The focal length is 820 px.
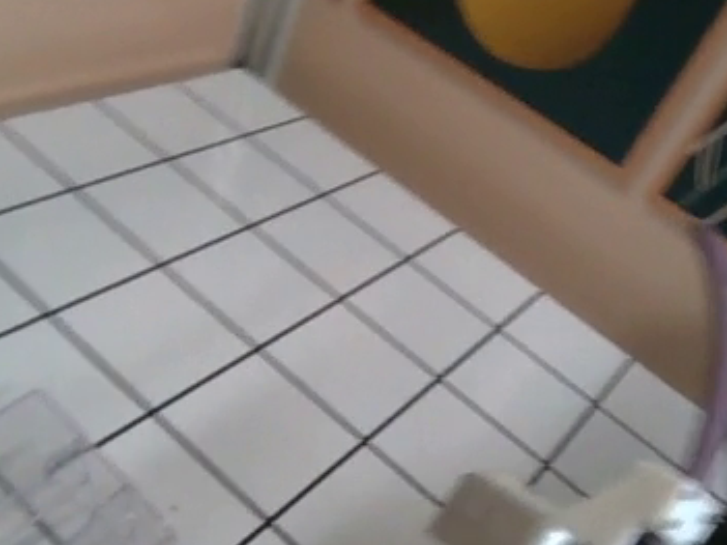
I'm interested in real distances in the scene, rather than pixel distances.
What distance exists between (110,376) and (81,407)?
32 millimetres

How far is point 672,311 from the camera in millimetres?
768

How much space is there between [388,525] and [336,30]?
22.38 inches

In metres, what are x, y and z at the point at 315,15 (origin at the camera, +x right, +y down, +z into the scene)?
(-0.051, -0.272, 0.895)

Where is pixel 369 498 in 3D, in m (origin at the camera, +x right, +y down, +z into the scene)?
(0.004, 0.142, 0.506)

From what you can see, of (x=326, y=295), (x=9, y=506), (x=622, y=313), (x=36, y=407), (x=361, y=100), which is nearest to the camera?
(x=9, y=506)

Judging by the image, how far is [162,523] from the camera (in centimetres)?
44.0

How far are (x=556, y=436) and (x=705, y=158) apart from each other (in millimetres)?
284

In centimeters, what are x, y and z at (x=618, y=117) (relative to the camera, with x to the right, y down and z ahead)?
(22.7, -13.8, 75.0)

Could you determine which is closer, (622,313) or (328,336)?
(328,336)

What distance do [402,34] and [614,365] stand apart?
389 mm

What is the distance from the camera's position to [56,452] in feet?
1.47

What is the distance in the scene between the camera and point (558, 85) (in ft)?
2.53

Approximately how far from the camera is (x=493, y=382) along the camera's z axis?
2.098 feet

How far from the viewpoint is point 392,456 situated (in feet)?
1.77

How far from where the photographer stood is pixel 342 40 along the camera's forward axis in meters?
0.89

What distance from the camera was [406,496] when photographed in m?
0.52

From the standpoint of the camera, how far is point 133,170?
67.9cm

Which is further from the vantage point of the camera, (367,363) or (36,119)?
(36,119)

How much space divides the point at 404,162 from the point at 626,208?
236 mm

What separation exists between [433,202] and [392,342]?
279mm

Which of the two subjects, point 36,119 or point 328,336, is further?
point 36,119

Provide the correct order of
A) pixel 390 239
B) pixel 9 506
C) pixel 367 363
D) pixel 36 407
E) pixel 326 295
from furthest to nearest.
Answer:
1. pixel 390 239
2. pixel 326 295
3. pixel 367 363
4. pixel 36 407
5. pixel 9 506
